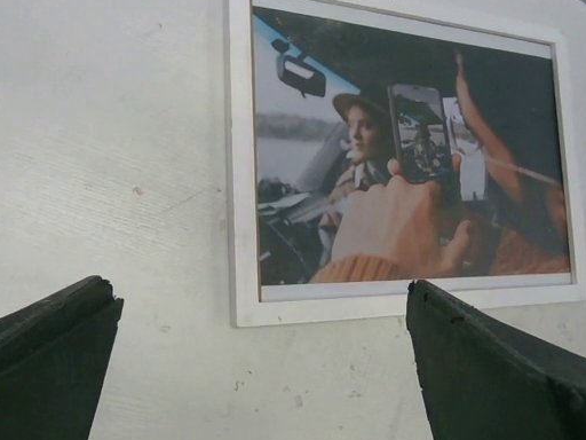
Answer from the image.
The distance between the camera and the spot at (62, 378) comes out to 109 millimeters.
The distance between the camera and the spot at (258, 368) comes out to 447 millimeters.
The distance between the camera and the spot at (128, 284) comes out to 411 millimeters.
